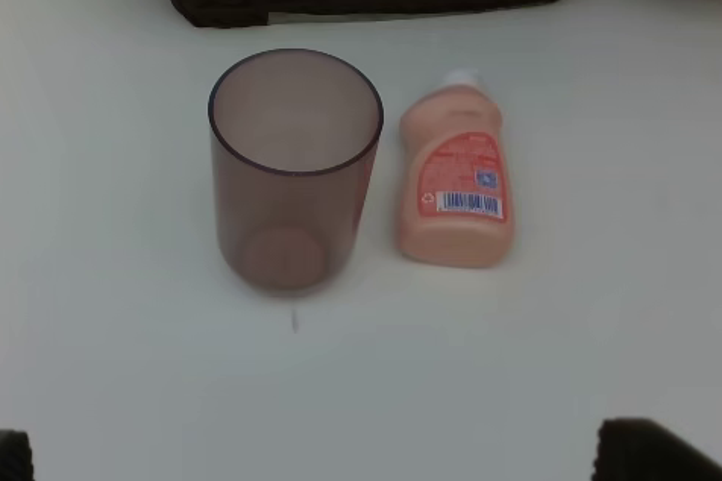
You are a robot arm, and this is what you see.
To place the pink bottle at the mauve cup, which direction across the image would it travel, left or right?
=> left
Down or up in the picture: which way must the pink bottle go to end up at the mauve cup?
=> up
